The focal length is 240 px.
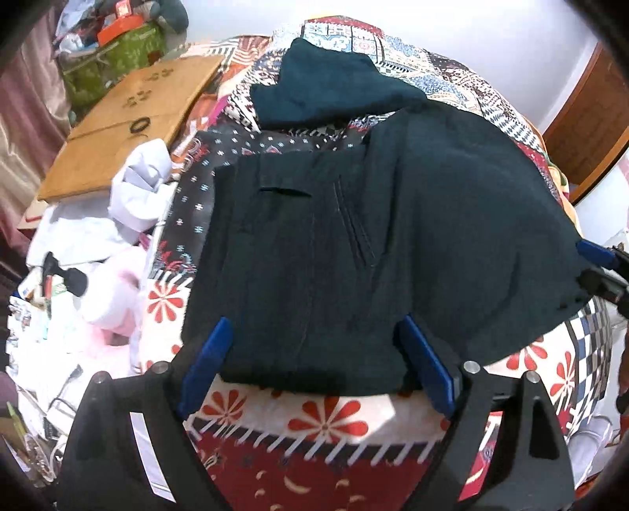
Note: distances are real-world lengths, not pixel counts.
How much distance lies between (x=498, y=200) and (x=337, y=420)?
0.16 m

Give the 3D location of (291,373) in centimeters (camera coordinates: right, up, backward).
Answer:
(-1.2, -5.8, -10.7)

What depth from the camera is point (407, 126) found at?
0.19m

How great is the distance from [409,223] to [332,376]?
95mm

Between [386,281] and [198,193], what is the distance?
173 millimetres

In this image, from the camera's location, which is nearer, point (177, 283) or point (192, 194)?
point (177, 283)

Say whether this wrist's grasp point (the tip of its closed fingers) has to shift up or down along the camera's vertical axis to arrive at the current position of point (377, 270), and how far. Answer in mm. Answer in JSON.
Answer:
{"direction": "up", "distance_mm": 26}

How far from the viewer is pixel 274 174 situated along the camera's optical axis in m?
0.19

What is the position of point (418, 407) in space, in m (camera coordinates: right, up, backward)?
(0.045, -0.067, -0.083)

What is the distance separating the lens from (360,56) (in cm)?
41.0

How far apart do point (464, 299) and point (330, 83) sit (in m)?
0.36

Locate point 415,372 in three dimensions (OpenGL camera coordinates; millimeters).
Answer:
(45, -53, -92)

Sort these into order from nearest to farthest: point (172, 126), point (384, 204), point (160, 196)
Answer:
point (384, 204) < point (160, 196) < point (172, 126)

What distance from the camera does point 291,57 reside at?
14.22 inches

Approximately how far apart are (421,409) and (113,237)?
43.0 centimetres

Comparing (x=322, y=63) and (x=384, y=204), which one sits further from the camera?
(x=322, y=63)

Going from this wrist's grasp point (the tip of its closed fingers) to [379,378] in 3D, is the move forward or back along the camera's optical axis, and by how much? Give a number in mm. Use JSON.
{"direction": "back", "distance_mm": 35}

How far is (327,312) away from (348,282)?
0.02 m

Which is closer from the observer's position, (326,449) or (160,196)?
(326,449)

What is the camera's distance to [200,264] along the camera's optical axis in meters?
0.15

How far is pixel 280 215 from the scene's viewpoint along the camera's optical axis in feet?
0.57

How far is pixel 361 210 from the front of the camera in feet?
0.51

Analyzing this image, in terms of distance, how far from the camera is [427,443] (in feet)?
0.23

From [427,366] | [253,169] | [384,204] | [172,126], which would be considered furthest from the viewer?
[172,126]

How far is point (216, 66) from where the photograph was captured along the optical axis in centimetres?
43.4

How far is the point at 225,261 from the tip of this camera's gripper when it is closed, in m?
0.07

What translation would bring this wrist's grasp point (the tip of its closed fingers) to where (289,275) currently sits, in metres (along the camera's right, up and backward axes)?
(-0.015, 0.022, -0.010)
